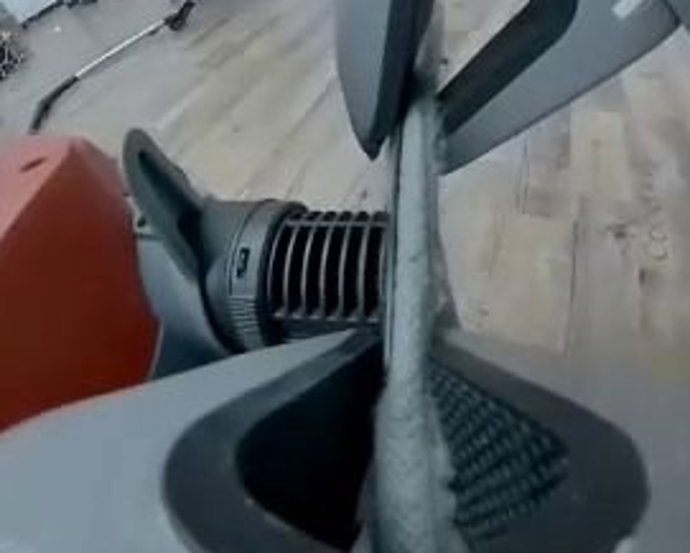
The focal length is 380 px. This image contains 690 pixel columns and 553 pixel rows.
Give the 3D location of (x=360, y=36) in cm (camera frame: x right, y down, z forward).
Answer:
(0.4, -7.1, 9.9)

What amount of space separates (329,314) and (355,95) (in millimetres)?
76

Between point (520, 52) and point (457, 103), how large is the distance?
0.027 meters

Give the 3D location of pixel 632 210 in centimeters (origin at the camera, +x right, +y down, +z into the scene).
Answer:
(45.1, -7.7, 51.0)

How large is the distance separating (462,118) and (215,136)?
913 millimetres

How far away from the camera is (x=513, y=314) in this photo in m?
0.499

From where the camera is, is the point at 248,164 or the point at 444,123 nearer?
the point at 444,123

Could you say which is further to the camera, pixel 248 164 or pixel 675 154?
pixel 248 164

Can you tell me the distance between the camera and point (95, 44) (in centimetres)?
169.7

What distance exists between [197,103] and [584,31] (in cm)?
114.2

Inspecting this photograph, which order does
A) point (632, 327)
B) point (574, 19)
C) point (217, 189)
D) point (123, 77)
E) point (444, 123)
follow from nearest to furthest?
point (574, 19) < point (444, 123) < point (632, 327) < point (217, 189) < point (123, 77)

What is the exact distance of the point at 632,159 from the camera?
553 millimetres

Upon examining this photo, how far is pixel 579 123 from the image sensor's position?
0.627 metres

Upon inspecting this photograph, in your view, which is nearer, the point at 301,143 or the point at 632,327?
the point at 632,327

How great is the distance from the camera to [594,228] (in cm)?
51.8

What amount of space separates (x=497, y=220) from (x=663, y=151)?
0.358 m

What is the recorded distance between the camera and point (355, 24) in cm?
9.7

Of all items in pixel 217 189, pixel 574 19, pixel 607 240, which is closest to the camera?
pixel 574 19

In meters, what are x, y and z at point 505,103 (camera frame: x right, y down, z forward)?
(0.050, -0.052, 0.104)

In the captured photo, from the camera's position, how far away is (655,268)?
0.459 m

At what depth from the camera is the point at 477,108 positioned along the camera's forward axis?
11.0cm

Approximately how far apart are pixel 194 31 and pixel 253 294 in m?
1.755

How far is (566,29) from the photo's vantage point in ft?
0.275
